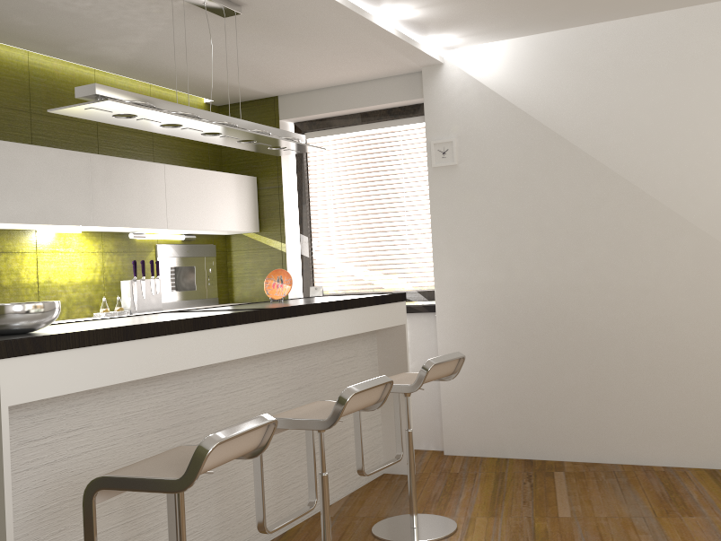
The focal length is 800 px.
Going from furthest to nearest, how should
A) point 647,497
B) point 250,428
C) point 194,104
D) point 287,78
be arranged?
point 194,104, point 287,78, point 647,497, point 250,428

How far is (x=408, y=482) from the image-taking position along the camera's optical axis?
3.93m

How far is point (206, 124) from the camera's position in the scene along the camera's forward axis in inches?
142

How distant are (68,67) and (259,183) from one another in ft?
5.57

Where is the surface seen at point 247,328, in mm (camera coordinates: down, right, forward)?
(252, -490, 3480)

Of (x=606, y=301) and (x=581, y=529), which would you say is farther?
(x=606, y=301)

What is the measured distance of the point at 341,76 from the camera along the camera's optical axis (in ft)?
18.4

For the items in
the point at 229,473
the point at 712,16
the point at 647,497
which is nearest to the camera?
the point at 229,473

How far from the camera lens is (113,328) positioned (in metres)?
2.78

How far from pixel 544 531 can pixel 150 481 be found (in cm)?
223

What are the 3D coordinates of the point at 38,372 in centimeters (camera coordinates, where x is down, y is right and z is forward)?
(31, -99, 250)

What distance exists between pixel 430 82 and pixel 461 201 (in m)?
0.86

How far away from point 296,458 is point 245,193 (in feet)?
8.28

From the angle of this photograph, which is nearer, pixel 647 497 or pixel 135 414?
pixel 135 414

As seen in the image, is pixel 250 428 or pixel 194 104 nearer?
pixel 250 428

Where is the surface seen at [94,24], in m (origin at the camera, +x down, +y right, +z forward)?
(-1.30, -1.41, 4.23)

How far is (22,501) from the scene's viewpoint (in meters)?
2.67

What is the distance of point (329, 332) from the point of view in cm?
411

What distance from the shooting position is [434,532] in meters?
3.84

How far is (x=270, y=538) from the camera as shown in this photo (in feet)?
12.9

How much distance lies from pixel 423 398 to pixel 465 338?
59 cm

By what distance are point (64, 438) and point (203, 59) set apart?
2.89 metres

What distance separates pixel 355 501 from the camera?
14.7ft
